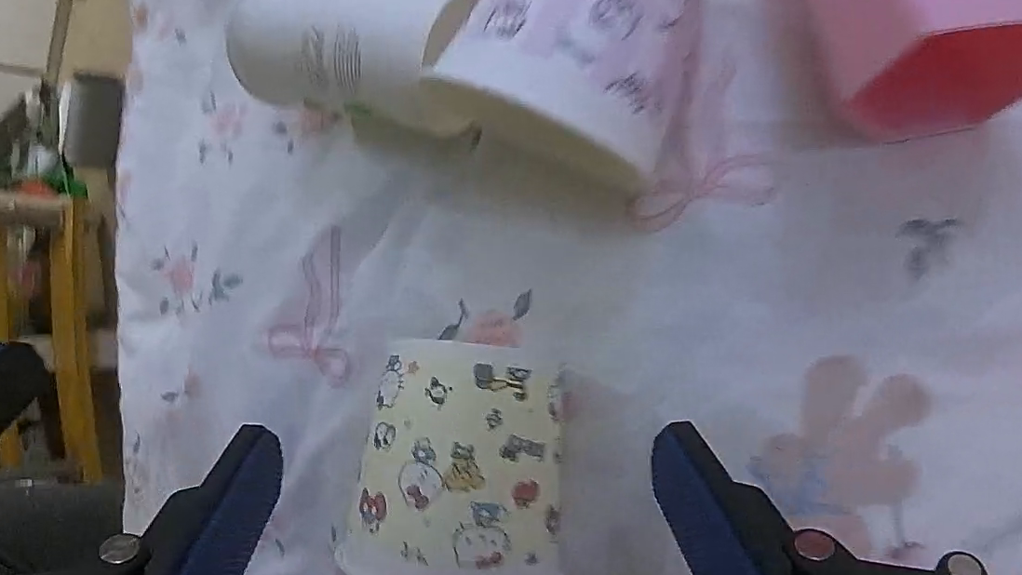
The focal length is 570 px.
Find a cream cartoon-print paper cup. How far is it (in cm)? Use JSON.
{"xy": [455, 499], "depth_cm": 14.0}
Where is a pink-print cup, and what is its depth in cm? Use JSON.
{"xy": [570, 62], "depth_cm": 12.3}
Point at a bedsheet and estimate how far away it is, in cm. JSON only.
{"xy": [942, 305], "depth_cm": 12.0}
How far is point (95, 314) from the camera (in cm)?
136.2
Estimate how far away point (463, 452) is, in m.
0.14
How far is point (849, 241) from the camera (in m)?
0.14
